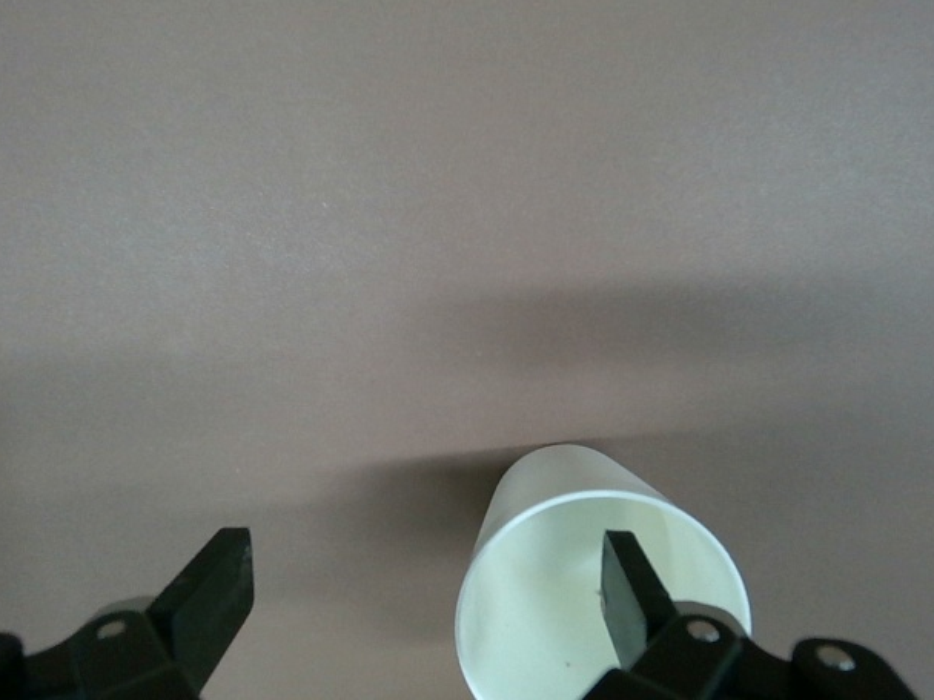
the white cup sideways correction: right by 3.3 cm
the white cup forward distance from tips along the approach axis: 2.9 cm
